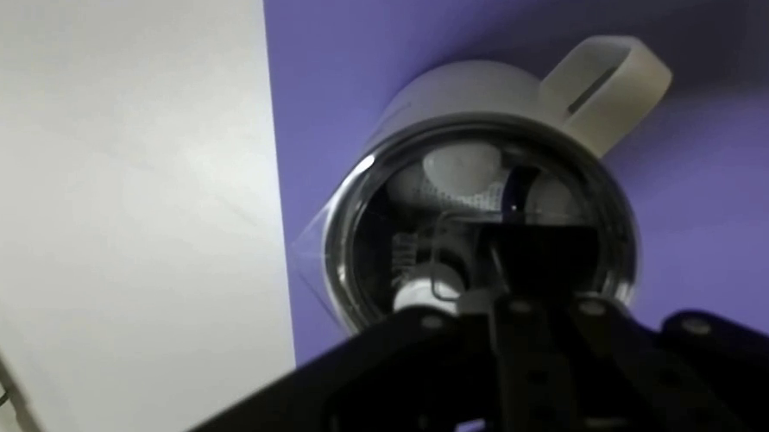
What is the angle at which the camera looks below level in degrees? 67°
